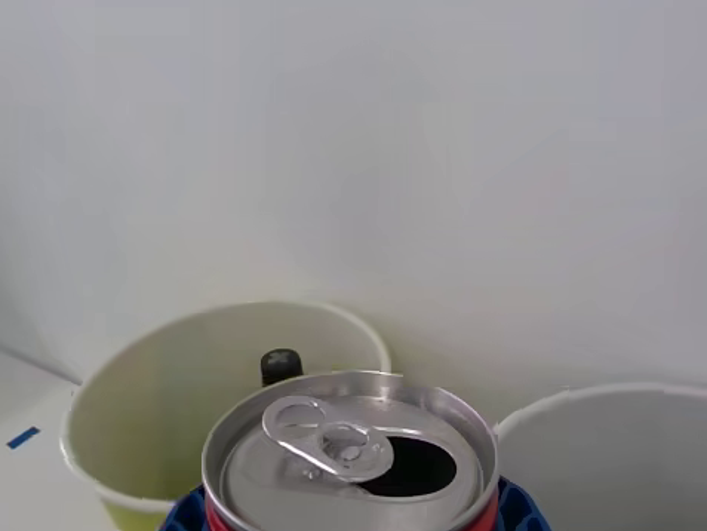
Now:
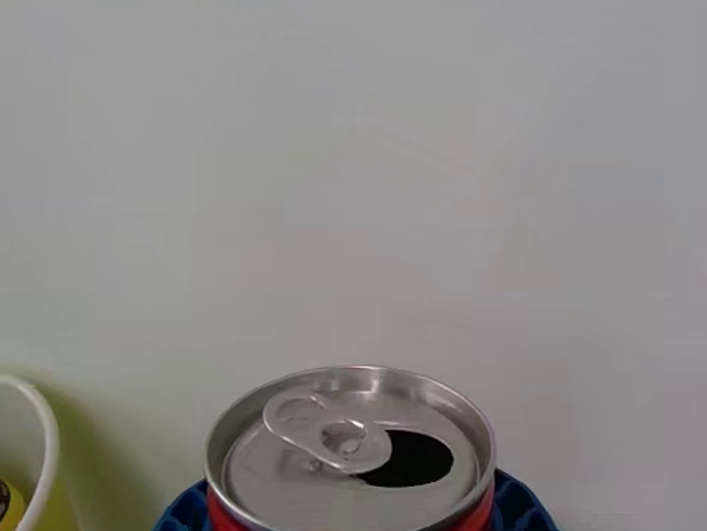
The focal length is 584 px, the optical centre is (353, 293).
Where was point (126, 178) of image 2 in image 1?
[488, 135]
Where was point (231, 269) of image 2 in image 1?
[556, 195]
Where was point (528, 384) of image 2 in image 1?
out of view
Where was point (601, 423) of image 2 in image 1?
out of view
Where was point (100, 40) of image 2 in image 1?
[491, 44]
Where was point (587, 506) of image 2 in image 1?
out of view
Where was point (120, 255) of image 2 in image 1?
[467, 191]
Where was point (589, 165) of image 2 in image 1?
out of view
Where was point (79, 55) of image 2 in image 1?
[473, 55]
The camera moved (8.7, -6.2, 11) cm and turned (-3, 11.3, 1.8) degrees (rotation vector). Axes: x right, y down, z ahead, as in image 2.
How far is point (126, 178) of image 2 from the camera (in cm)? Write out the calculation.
Match in image 1: (488, 135)
Lens distortion: small
With the camera's turn undone = (488, 135) rotated by (3, -11.3, -1.8) degrees = (366, 104)
Shift in x = 366 − 126 = 240 px
Pixels from centre = 366 − 353 = 13 px
Depth = (focal length × move right − pixels from centre × move ahead) ÷ shift = (584 × 8.7 − 13 × 11) ÷ 240 = (5080.8 − 143) ÷ 240 = 4937.8 ÷ 240 = 20.6 cm
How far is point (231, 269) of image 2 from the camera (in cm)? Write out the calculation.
Match in image 1: (556, 195)
Lens distortion: small
With the camera's turn undone = (556, 195) rotated by (3, -11.3, -1.8) degrees = (432, 164)
Shift in x = 432 − 231 = 201 px
Pixels from centre = 432 − 353 = 79 px
Depth = (focal length × move right − pixels from centre × move ahead) ÷ shift = (584 × 8.7 − 79 × 11) ÷ 201 = (5080.8 − 869) ÷ 201 = 4211.8 ÷ 201 = 21.0 cm
